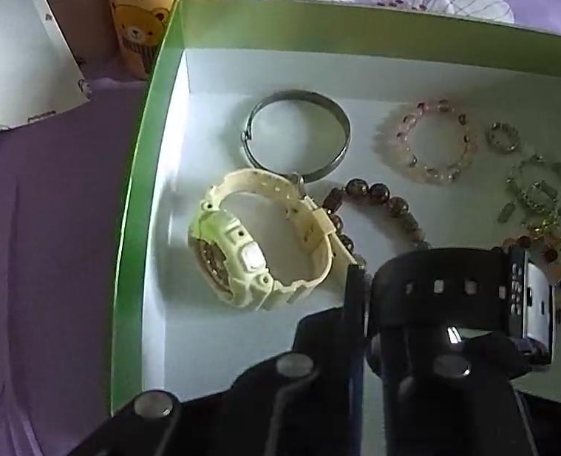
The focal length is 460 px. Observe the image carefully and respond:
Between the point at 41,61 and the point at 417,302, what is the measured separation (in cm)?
22.6

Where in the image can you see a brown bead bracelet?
(369, 211)

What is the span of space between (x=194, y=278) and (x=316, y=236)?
0.061m

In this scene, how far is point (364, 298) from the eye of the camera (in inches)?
4.03

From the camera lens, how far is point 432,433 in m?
0.070

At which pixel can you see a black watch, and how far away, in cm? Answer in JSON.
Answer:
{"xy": [466, 292], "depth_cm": 8.7}

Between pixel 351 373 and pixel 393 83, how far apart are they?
0.209 m

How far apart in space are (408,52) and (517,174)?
0.330ft

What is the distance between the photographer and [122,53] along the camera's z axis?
10.22 inches

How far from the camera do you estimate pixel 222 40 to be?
22.3 centimetres

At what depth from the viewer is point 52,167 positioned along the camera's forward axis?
233mm

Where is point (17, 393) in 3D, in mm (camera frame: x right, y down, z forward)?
(-128, 82, 181)

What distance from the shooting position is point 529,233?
229 millimetres

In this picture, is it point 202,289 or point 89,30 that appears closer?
point 202,289

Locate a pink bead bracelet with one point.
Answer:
(429,140)

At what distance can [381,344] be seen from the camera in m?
0.097

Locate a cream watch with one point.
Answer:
[259,240]

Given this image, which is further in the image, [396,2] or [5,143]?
[396,2]

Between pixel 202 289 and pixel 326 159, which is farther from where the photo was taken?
pixel 326 159

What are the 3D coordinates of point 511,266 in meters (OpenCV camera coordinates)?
(0.048, 0.009, 0.086)

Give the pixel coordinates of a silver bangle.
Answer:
[299,137]

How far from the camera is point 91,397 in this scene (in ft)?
0.605
